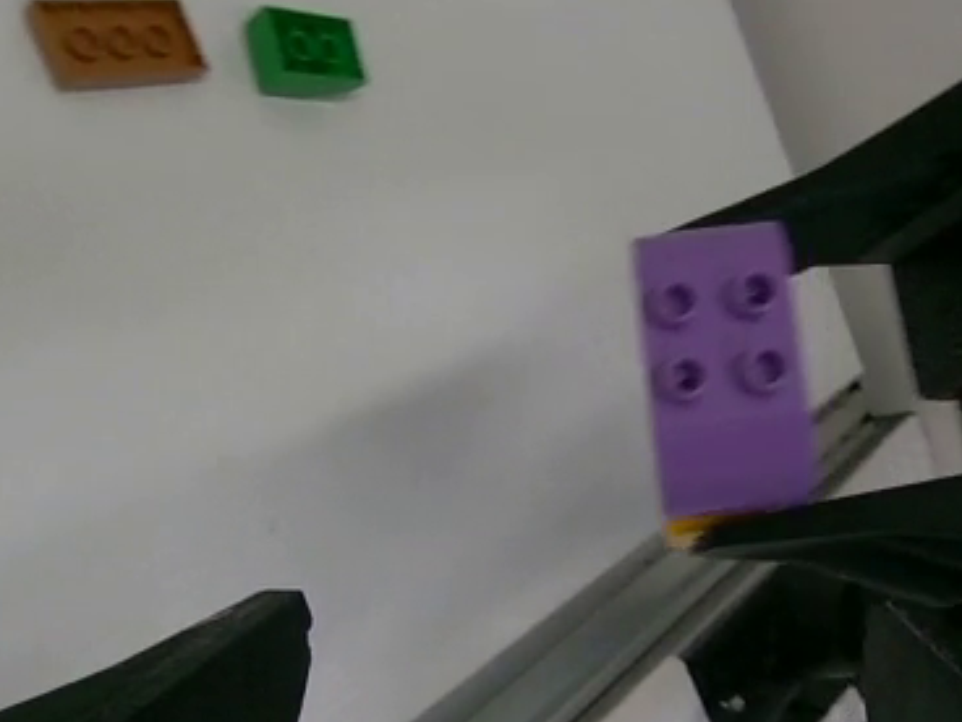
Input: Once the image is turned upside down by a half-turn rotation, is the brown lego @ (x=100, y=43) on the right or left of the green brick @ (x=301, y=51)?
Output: Right.
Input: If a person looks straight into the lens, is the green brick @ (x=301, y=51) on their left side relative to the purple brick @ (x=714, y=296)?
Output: No.
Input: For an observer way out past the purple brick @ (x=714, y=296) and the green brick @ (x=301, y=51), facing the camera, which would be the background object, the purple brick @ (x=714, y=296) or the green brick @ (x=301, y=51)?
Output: The purple brick.
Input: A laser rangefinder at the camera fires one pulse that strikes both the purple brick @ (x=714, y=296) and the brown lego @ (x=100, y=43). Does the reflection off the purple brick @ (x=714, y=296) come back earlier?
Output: Yes.
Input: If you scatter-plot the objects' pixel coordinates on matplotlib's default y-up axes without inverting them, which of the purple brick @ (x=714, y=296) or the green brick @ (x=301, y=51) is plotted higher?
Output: The purple brick.
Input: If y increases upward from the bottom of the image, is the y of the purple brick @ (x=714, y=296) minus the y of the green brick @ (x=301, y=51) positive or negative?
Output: Negative.
